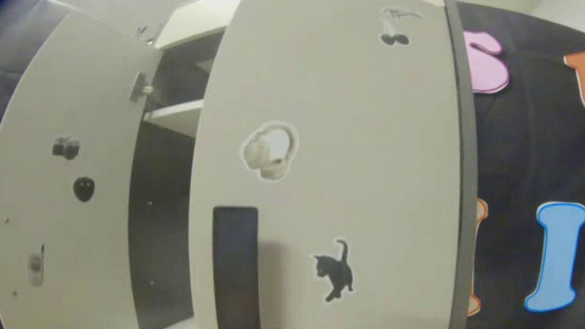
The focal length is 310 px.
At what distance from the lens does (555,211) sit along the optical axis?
0.49 metres

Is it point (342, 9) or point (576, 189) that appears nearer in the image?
point (342, 9)

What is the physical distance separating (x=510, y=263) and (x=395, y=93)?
0.55m

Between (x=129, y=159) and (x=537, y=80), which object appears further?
(x=537, y=80)

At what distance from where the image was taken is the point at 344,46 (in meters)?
0.29

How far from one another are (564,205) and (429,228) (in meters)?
0.55

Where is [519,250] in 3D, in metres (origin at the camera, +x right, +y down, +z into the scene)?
(0.508, 0.196, 0.504)

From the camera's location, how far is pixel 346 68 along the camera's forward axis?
28.4 cm

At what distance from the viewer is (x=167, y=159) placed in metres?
0.56

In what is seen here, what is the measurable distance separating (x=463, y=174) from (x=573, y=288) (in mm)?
607

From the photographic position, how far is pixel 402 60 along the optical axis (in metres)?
0.29

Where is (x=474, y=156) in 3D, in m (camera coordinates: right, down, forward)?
(0.188, -0.019, 0.274)

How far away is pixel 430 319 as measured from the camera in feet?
0.76

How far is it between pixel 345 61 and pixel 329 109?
6.4 cm

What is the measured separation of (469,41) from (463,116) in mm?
559

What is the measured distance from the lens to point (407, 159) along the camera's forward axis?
0.27 m

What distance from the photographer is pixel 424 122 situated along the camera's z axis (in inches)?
10.87

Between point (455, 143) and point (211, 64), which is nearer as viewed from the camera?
point (455, 143)

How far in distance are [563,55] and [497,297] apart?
0.81 m

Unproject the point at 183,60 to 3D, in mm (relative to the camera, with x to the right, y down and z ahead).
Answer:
(-240, -261, 574)

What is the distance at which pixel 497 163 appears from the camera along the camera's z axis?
56.2 centimetres
